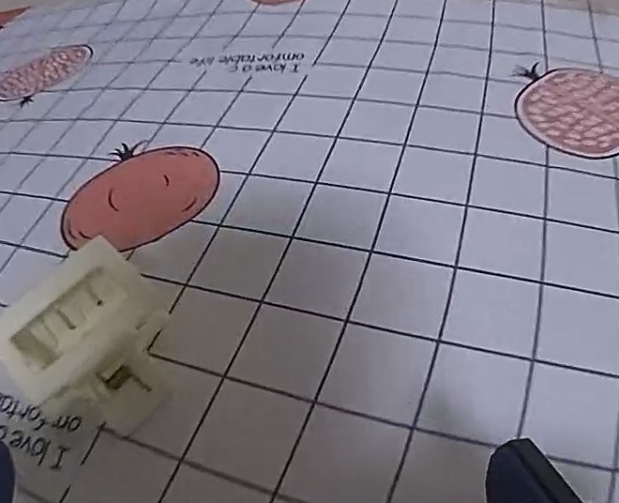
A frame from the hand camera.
Prompt: How far would I have to move to get from the point at <596, 323> to the point at <586, 61> in a straight line? Use inches.
Response: 6 in.

Prompt: How far would I have to move to get from the point at <204, 130> to the point at <568, 345> in a straight line? Use inches.
Response: 7 in.

Prompt: How far would I have to move to get from the point at <358, 393> to the point at <615, 164> in a straight line? Use inches.
Response: 6 in.

Prompt: Would you say the point at <568, 345> sits under 4 in away from the camera? True or false?
Response: False.

Prompt: please estimate depth for the point at <204, 130>
Use inches.
Response: 10 in.

Prompt: How much deeper does the point at <77, 152> sit in the image than the point at <358, 393>? Use inches.
Response: 4 in.

Prompt: Would the point at <586, 61> be more than 6.8 in from the camera in this shot? True or false?
Response: True.

